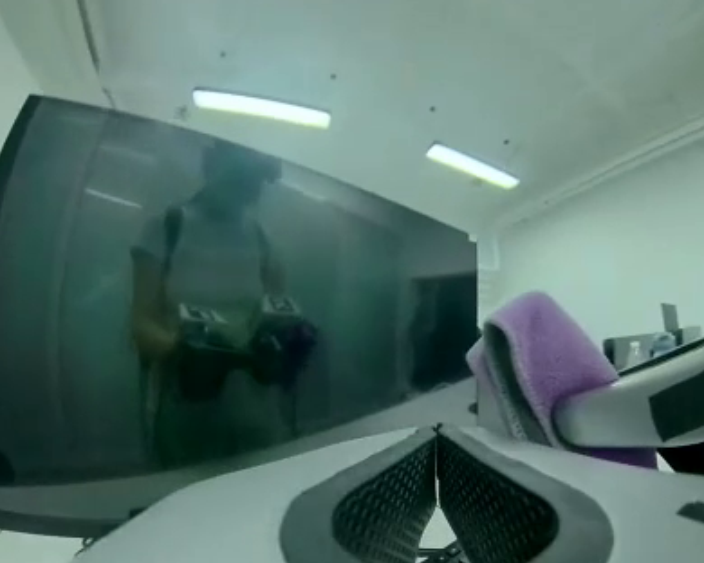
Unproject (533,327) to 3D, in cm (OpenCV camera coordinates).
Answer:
(8.5, 2.2, 10.9)

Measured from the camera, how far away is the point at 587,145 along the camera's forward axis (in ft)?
7.94

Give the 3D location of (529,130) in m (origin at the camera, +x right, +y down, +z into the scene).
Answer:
(1.997, -1.857, 2.541)

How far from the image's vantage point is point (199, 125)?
10.043 feet

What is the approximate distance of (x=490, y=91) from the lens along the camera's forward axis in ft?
7.29

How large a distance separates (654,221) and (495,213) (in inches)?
96.70

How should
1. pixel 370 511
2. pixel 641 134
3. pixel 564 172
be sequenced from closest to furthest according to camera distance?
pixel 370 511, pixel 641 134, pixel 564 172

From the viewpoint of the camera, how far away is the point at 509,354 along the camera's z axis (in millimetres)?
114

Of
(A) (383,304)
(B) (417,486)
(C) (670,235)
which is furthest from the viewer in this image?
(C) (670,235)

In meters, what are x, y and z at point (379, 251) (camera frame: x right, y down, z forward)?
(0.034, -0.038, 0.340)

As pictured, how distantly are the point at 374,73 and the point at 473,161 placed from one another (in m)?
1.35

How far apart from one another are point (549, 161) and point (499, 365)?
13.578ft

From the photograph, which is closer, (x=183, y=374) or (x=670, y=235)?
(x=183, y=374)

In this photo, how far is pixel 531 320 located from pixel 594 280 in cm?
353.2

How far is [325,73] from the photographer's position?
2.40 metres

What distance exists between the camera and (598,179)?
2.33 metres

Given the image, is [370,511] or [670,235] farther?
[670,235]

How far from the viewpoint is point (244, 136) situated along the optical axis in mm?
3247

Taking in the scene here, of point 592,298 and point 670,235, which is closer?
point 670,235

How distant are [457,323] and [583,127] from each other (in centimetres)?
361.8

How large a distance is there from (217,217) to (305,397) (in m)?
0.19

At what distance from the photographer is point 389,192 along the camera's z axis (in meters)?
4.04

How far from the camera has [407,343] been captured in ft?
1.13
